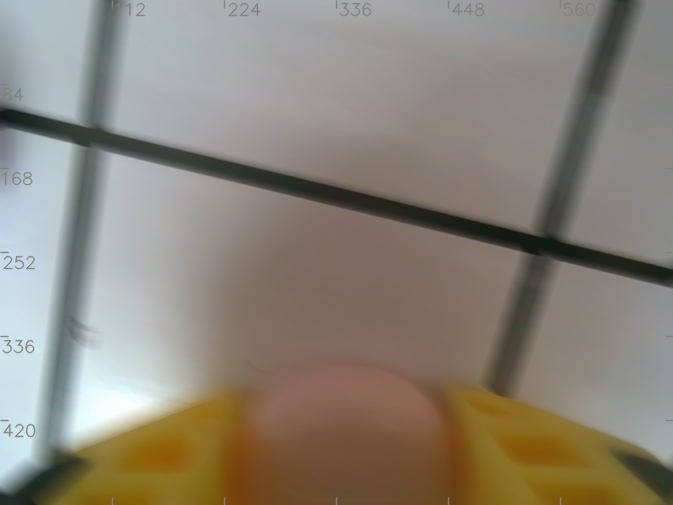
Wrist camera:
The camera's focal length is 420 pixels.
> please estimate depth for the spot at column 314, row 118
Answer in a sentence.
Relative to the camera, the spot at column 314, row 118 sits at a depth of 0.086 m.
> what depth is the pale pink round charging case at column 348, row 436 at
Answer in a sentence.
The z-distance from the camera to the pale pink round charging case at column 348, row 436 is 0.078 m.
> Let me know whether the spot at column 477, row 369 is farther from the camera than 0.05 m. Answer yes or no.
Yes.
